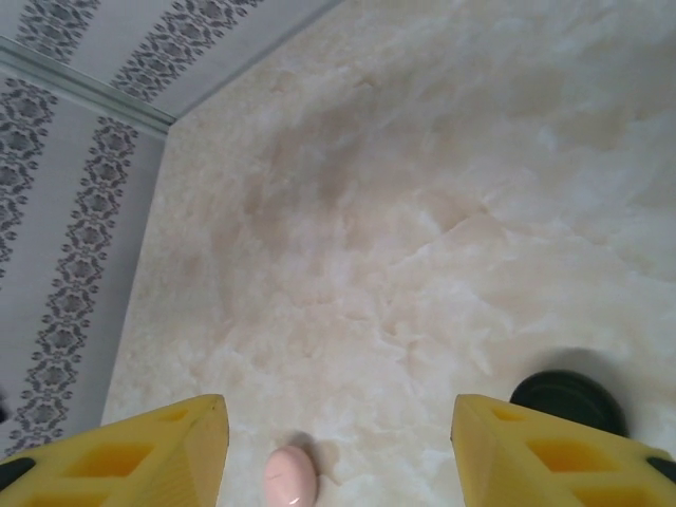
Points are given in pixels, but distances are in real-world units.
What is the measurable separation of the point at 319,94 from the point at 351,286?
0.694 feet

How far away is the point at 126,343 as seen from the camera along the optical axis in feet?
2.16

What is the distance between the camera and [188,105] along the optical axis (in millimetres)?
742

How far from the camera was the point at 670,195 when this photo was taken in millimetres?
185

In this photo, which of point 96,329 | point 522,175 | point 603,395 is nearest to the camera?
point 603,395

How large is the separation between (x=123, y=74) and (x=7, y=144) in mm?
210

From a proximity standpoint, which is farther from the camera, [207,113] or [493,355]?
[207,113]

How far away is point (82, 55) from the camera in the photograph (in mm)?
647

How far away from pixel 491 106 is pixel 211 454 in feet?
0.85

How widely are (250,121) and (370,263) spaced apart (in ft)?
0.98

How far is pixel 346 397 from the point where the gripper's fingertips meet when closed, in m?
0.21

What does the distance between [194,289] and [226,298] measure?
0.278 feet

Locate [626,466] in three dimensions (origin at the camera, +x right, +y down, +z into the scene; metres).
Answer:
(0.043, 0.031, 0.061)

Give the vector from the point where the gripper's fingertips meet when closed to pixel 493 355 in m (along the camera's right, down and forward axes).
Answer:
(0.085, 0.018, 0.133)

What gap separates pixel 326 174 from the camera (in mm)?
376

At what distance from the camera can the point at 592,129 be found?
0.710 ft

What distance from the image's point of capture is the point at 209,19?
1.744ft

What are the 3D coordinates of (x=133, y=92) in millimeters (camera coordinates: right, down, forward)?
(-364, -295, 733)

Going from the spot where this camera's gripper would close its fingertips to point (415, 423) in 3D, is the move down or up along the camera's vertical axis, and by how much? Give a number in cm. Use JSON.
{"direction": "down", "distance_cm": 6.5}

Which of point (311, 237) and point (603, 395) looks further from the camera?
point (311, 237)

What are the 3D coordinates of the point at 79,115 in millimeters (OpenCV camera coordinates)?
(-453, -249, 720)

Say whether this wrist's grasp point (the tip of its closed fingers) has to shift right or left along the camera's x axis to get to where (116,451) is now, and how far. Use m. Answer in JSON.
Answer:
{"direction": "left", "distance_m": 0.039}

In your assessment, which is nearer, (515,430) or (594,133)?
(515,430)

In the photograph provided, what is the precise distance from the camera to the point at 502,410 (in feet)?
0.27

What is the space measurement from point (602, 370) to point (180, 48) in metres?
0.64

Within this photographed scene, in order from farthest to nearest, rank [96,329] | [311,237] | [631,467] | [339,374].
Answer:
[96,329] → [311,237] → [339,374] → [631,467]

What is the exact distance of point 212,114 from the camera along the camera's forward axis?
61.7 centimetres
